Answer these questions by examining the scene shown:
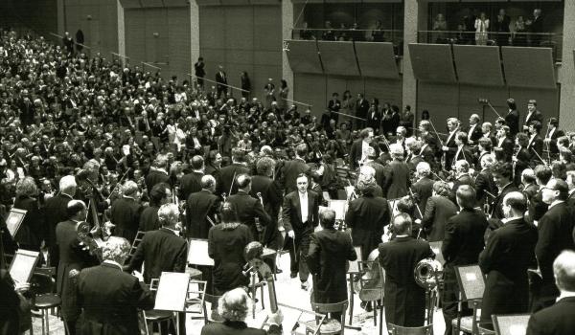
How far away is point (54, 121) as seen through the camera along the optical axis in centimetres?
2262

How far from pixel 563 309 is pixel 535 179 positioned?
5.47 m

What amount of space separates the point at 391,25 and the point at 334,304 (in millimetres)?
20768

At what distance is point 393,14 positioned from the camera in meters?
27.8

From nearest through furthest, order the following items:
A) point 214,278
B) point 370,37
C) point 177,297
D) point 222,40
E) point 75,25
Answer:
1. point 177,297
2. point 214,278
3. point 370,37
4. point 222,40
5. point 75,25

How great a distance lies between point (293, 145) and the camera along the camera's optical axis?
694 inches

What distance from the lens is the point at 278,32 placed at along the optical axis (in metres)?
30.5

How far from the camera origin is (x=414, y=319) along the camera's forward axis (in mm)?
7836

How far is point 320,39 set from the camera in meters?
28.5

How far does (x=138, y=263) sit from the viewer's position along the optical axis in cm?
797

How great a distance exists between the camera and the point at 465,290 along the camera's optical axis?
752 centimetres

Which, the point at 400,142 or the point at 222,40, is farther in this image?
the point at 222,40

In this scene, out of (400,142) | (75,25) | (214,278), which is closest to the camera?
(214,278)

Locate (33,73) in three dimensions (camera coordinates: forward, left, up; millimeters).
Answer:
(27953, 9454, 3507)

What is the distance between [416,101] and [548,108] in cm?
476

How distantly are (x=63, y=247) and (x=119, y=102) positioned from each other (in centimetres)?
1649

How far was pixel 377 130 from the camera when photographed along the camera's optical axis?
2380 cm

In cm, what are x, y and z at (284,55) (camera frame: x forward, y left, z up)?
(3006, 13, 446)

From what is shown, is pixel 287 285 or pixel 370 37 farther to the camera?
pixel 370 37

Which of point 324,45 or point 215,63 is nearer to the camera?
point 324,45

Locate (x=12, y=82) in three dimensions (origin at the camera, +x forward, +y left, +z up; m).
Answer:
(26.11, 9.53, 2.94)

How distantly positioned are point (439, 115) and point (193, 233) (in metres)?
16.5

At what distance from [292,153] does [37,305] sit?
876 centimetres
